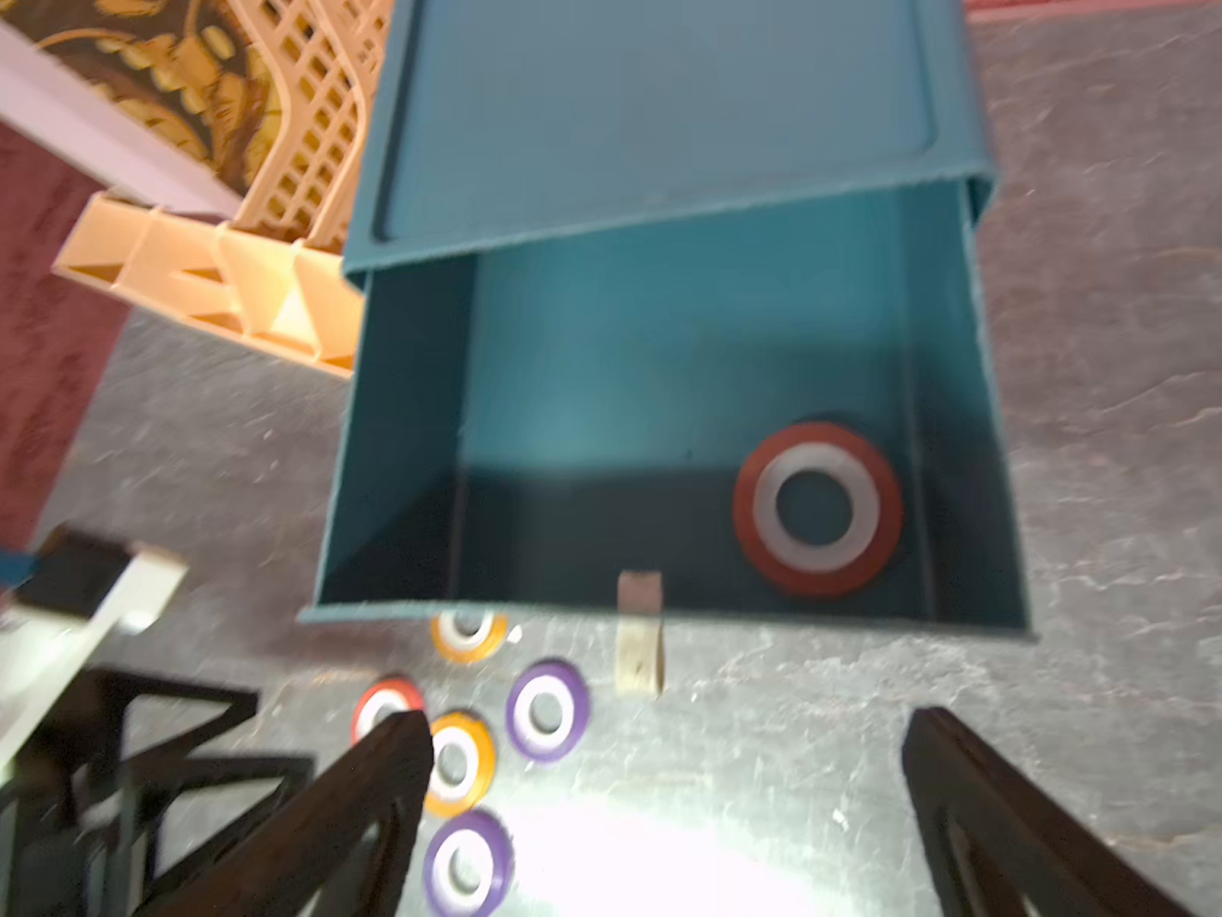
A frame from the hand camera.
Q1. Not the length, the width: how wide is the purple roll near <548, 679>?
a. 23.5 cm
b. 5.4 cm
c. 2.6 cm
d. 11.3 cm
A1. b. 5.4 cm

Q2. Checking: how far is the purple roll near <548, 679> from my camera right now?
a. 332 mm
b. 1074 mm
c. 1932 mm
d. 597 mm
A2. a. 332 mm

